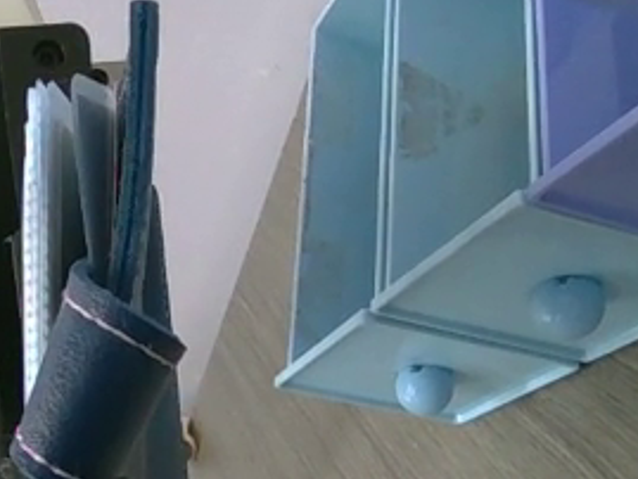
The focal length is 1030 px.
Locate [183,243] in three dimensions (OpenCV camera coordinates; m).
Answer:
(-0.102, 0.002, 0.769)

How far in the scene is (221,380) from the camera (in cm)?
68.5

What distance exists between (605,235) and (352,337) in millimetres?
89

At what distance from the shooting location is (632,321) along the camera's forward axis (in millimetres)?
325

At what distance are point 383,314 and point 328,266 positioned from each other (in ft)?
0.25

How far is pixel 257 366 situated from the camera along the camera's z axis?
0.63m

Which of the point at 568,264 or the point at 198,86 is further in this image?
the point at 198,86

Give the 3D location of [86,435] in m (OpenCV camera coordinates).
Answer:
(-0.026, 0.021, 0.110)

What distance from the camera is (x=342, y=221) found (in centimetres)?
40.8

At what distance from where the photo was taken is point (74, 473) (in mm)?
111

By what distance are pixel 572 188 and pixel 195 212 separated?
0.53 meters

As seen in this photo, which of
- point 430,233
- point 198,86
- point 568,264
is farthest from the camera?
point 198,86

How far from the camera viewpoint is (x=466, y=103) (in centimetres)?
37.1

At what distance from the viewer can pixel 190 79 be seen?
73.0cm

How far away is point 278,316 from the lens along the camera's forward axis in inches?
24.53

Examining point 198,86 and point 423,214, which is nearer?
point 423,214

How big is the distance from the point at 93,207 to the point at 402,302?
0.652ft

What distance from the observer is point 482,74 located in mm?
379

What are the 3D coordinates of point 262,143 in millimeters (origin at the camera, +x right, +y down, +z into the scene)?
(-44, -68, 759)

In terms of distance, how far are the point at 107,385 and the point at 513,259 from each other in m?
0.20

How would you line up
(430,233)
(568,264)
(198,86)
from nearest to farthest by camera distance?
(568,264), (430,233), (198,86)
